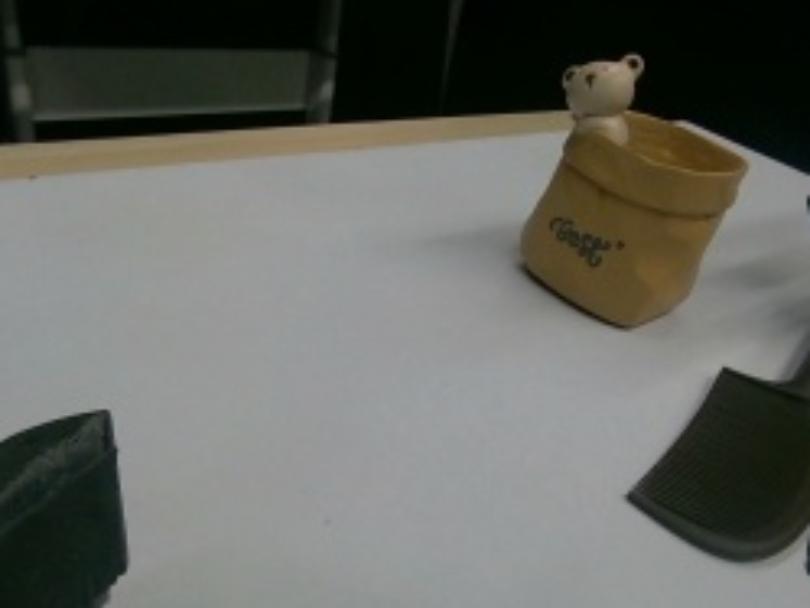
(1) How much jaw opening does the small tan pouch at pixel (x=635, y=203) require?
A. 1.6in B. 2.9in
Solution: B. 2.9in
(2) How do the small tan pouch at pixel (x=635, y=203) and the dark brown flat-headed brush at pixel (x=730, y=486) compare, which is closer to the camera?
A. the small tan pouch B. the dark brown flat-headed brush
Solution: B. the dark brown flat-headed brush
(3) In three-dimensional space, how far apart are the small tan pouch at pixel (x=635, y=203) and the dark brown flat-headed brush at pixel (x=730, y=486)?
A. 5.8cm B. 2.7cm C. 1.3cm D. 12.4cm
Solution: D. 12.4cm
